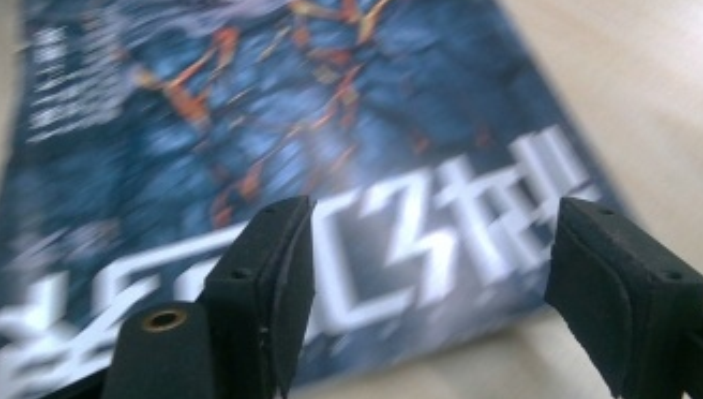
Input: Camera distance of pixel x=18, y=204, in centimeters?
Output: 16.3 centimeters or so.
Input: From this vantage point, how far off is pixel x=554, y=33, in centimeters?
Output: It's 17.2 centimeters away.
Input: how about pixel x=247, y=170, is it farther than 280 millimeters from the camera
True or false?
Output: False.
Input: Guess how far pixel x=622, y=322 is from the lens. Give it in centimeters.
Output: Looks like 7.0 centimeters.
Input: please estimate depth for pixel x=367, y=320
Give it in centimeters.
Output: That's 12.7 centimeters.
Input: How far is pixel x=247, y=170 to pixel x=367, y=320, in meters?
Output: Estimated: 0.064 meters.
